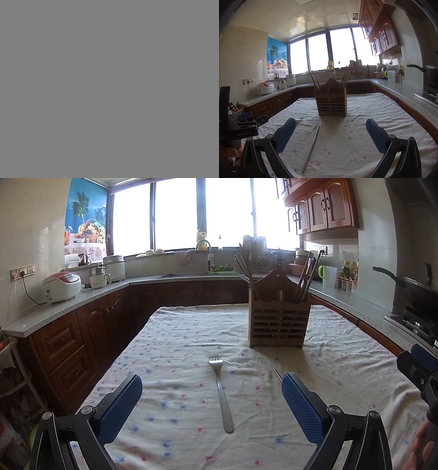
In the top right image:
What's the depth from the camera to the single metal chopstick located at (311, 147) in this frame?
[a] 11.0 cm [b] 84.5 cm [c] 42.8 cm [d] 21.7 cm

[d]

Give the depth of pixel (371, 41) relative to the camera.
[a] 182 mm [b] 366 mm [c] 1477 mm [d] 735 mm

[c]

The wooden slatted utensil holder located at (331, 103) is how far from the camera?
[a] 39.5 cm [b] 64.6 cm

[a]

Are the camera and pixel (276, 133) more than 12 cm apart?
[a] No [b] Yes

[a]

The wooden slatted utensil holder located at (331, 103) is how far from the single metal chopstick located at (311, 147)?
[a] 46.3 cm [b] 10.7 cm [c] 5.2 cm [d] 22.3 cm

[d]

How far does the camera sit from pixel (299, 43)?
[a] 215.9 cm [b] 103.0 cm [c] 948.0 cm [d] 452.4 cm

[a]

